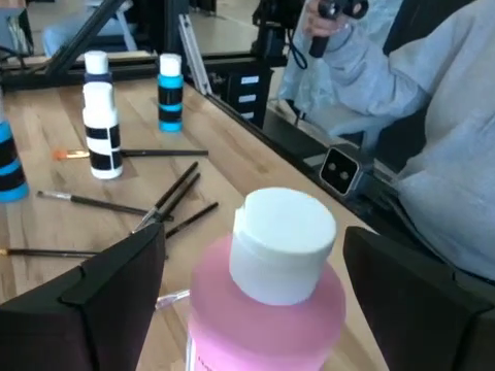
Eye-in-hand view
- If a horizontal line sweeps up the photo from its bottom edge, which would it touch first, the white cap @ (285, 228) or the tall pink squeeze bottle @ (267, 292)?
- The tall pink squeeze bottle.
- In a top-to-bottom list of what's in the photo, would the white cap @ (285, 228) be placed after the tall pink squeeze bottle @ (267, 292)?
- No.
